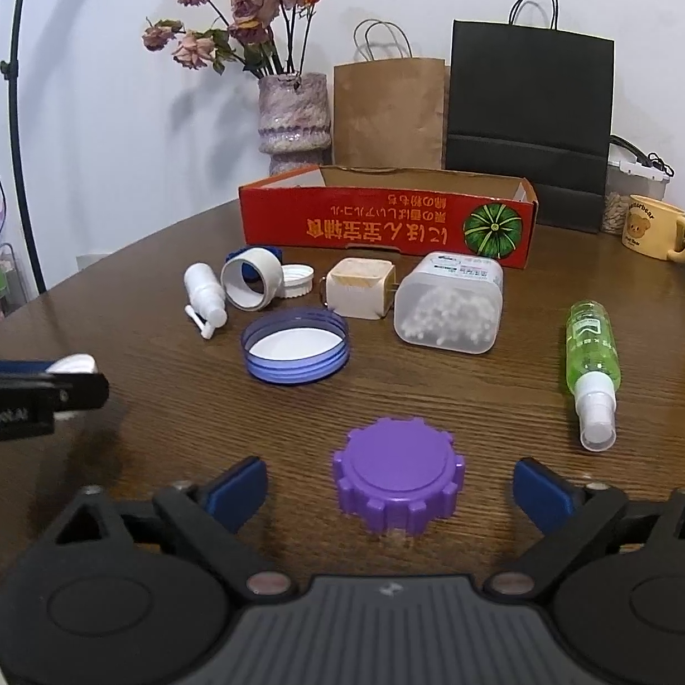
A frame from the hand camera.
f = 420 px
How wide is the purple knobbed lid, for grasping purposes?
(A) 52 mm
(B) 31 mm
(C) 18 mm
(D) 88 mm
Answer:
A
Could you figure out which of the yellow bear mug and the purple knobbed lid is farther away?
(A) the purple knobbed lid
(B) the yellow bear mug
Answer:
B
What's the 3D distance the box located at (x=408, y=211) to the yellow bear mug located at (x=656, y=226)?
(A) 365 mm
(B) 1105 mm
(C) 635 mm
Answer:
A
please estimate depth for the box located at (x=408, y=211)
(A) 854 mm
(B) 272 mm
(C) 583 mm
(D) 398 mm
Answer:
D
